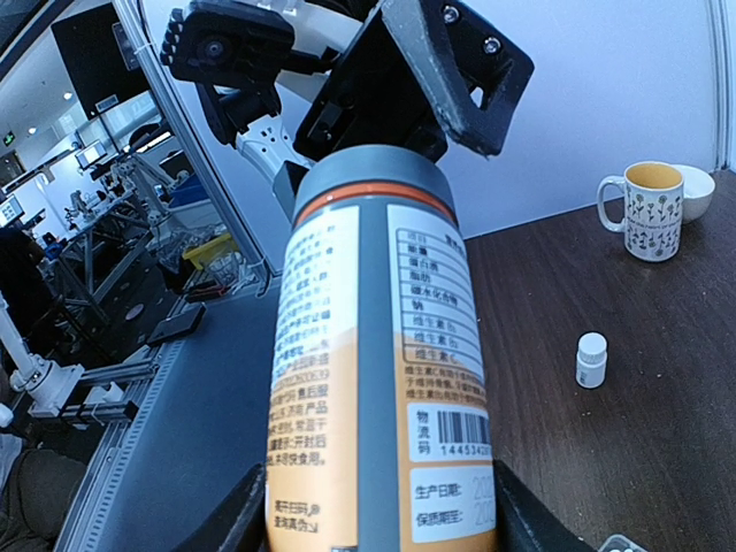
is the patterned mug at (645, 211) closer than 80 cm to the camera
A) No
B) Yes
B) Yes
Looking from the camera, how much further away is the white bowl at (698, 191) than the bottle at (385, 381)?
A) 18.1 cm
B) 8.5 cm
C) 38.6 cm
C) 38.6 cm
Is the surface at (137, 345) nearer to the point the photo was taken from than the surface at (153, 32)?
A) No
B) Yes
A) No
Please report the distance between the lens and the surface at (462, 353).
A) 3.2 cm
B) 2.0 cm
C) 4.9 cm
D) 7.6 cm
D) 7.6 cm
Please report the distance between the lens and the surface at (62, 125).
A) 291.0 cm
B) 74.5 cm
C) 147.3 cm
A) 291.0 cm
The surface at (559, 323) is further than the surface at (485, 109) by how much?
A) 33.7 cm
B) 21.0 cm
A) 33.7 cm
